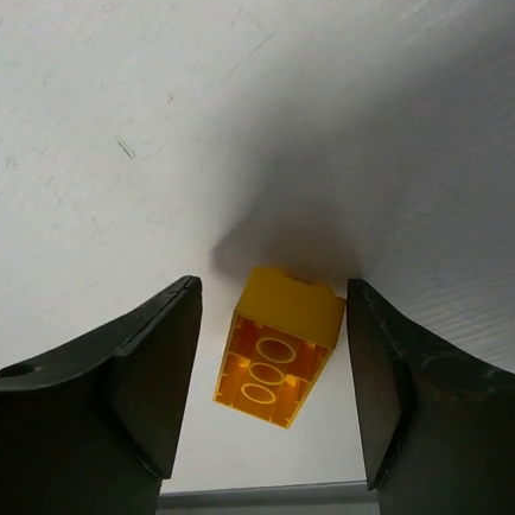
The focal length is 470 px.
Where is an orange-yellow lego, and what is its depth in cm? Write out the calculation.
Position in the image: (286, 322)
Edges: (230, 327), (324, 364)
Size in pixels = sqrt((324 - 230)^2 + (364 - 327)^2) = 101 px
Physical size: about 3.1 cm
Distance from the camera = focal length * physical size / size in pixels = 470 * 3.1 / 101 = 14.4 cm
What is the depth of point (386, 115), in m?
0.11
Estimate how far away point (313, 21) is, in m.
0.10
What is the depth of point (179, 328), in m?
0.12
